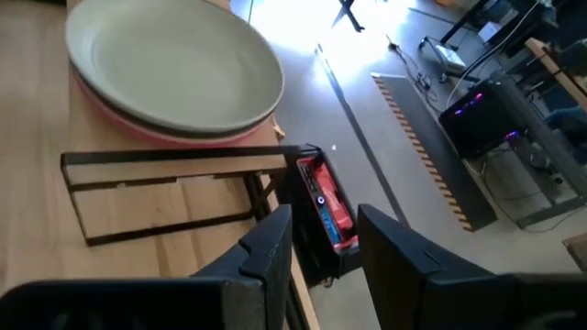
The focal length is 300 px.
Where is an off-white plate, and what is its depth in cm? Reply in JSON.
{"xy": [171, 58], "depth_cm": 30.2}
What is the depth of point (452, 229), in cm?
202.5
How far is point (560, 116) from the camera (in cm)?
269.5
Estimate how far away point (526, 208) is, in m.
2.623
